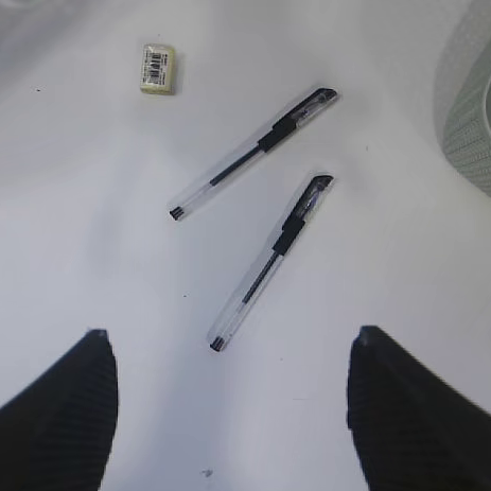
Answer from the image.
### Width of the small yellowish eraser at 159,63 please. Give it in centimetres. No need to be exact. Write numbers in words.
Two centimetres

### What's your best estimate of how long the small yellowish eraser at 159,63 is in centimetres? No need to be exact. Write numbers in words.
Four centimetres

### How far away does the small yellowish eraser at 159,63 sit from the point where this was shot in centimetres? No need to be exact. Write numbers in words.
Thirty-eight centimetres

